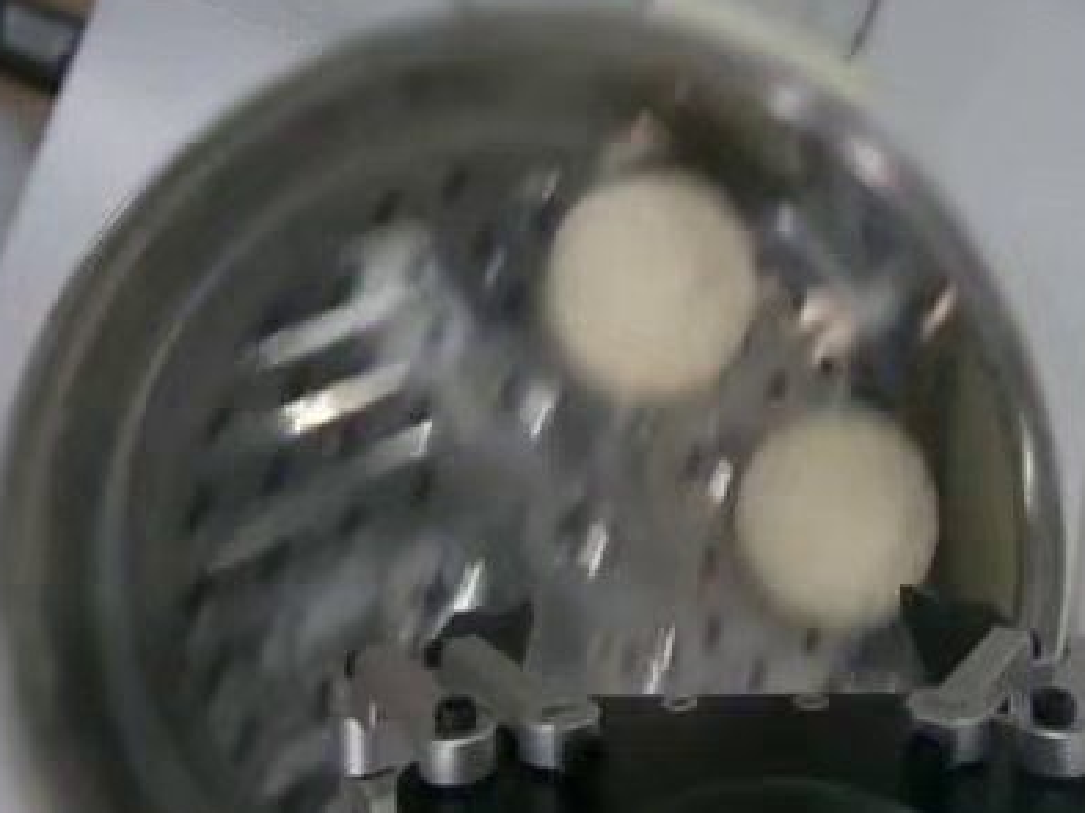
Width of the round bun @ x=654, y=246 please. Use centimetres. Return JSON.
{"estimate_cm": 7.3}

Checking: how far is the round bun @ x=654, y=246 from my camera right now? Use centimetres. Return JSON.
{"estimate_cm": 30.7}

